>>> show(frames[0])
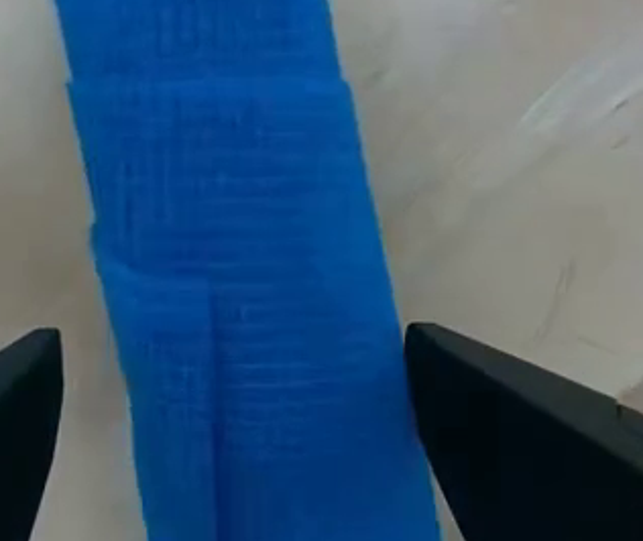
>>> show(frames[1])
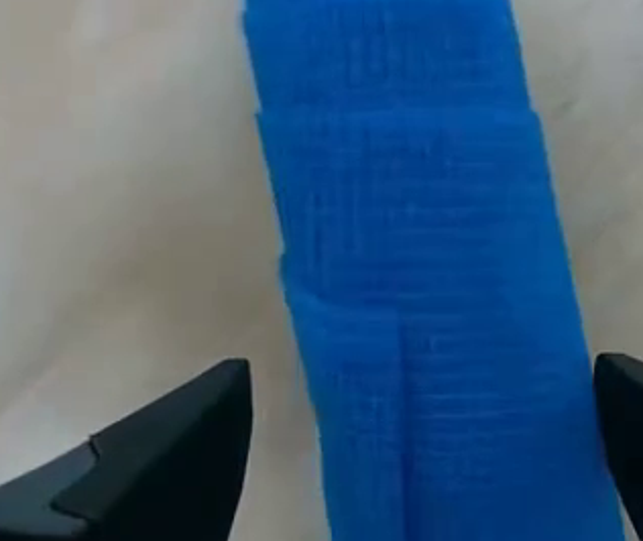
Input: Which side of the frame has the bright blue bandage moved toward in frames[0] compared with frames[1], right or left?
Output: left
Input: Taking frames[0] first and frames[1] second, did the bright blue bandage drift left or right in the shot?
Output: right
